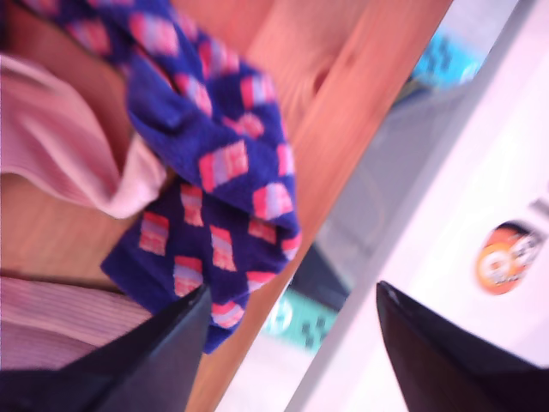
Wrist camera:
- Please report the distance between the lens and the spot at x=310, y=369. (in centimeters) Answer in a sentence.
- The spot at x=310, y=369 has a depth from the camera of 23.3 centimeters.
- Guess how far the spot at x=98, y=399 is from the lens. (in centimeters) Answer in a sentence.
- The camera is separated from the spot at x=98, y=399 by 7.1 centimeters.
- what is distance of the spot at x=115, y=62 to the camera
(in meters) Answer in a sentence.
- The spot at x=115, y=62 appears at a camera distance of 0.174 meters.
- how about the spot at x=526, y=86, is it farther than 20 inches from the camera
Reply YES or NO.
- NO
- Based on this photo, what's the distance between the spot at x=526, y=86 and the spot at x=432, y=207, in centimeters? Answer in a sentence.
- The distance from the spot at x=526, y=86 to the spot at x=432, y=207 is 7.8 centimeters.
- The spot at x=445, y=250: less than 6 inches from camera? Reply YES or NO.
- NO
